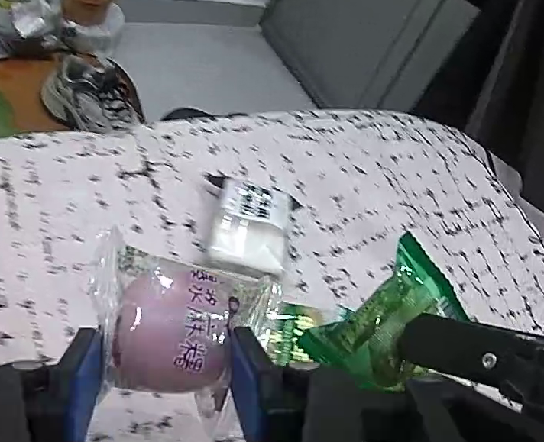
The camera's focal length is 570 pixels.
Query: Say the depth of the round pink wrapped snack at column 173, row 346.
Result: 5.6 inches.
Query: Estimate how far from the lens the white flat packet at column 250, row 224 is.
Result: 14.8 inches.
Query: What's the z-distance of the speckled pale bedcover at column 364, row 170 from the camera?
Result: 18.7 inches.
Query: What's the 3D distance point column 394, row 56 to the white flat packet at column 250, row 224?
Result: 39.2 inches.
Query: Report the depth value at point column 394, row 56.
Result: 49.1 inches.
Query: Estimate the camera's range to point column 94, row 427.
Result: 10.9 inches.
